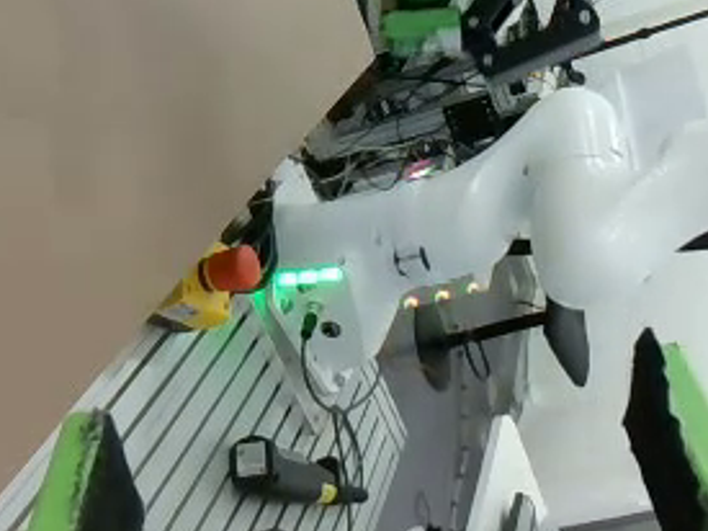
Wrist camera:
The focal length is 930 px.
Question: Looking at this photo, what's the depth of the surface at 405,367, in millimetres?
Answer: Around 3525 mm.

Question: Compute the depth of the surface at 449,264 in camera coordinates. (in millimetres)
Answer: 959 mm from the camera.

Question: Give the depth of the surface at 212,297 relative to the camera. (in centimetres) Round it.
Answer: Depth: 80 cm.

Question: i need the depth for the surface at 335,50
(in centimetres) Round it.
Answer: Depth: 97 cm.

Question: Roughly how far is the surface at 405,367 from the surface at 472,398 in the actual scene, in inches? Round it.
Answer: ~29 in

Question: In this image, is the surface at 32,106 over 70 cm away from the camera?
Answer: Nope

